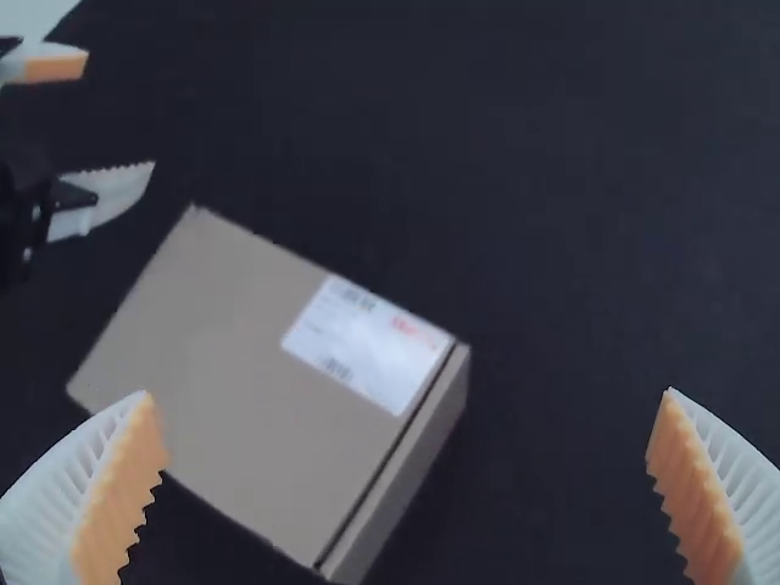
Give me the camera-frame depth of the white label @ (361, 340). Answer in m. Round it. 0.32 m
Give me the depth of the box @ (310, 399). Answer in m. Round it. 0.30 m
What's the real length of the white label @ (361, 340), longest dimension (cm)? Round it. 7 cm
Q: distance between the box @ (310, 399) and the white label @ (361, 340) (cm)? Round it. 4 cm
